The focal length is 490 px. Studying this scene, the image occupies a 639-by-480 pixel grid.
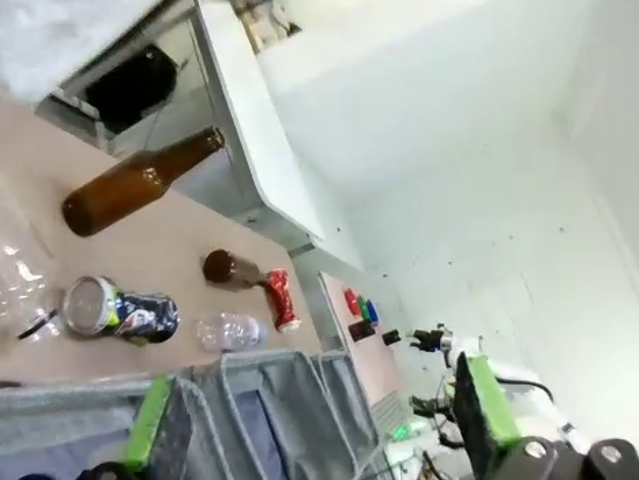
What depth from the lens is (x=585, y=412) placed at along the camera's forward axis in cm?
320.8

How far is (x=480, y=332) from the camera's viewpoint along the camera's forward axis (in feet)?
11.81

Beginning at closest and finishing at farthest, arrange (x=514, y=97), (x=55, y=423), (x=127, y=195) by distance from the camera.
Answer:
(x=55, y=423), (x=127, y=195), (x=514, y=97)

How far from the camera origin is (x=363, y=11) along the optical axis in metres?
2.19

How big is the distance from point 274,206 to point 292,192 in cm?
32.3

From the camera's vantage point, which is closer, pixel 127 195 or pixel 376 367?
pixel 127 195

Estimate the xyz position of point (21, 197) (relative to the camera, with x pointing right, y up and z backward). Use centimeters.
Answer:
(-30.1, 4.5, -43.6)

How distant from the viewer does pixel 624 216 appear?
3.19 meters

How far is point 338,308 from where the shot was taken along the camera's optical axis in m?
2.17

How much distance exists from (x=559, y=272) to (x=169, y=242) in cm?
346.2

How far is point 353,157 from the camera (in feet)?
10.25

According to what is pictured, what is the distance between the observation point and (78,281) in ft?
1.44

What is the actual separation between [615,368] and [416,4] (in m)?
2.93

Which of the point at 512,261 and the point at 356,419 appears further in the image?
the point at 512,261

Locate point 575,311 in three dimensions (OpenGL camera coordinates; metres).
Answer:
(1.947, -0.532, -3.379)

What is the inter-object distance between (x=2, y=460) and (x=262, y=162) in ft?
3.99

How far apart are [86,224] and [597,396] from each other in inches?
148.83

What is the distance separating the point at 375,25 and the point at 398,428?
2025mm

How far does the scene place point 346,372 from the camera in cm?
107.1

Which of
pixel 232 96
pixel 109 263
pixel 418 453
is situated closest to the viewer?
pixel 109 263

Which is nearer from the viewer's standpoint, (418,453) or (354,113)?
(418,453)

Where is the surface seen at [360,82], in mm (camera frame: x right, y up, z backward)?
(205, 772, -2340)

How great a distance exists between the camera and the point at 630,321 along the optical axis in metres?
3.22
